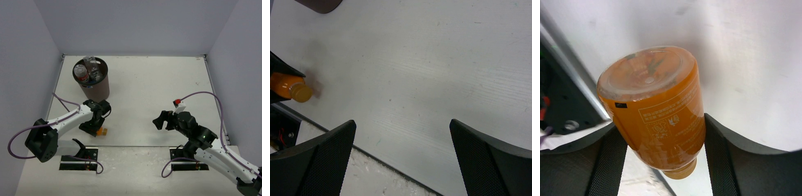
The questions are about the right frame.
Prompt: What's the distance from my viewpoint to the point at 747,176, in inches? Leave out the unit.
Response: 2.5

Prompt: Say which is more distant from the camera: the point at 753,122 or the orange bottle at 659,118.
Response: point at 753,122

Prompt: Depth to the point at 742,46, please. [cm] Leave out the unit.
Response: 14.4

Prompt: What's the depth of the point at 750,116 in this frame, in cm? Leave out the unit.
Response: 18.5

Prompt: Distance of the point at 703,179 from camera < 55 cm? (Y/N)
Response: Y.

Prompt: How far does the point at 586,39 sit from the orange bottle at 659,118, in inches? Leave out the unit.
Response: 5.0

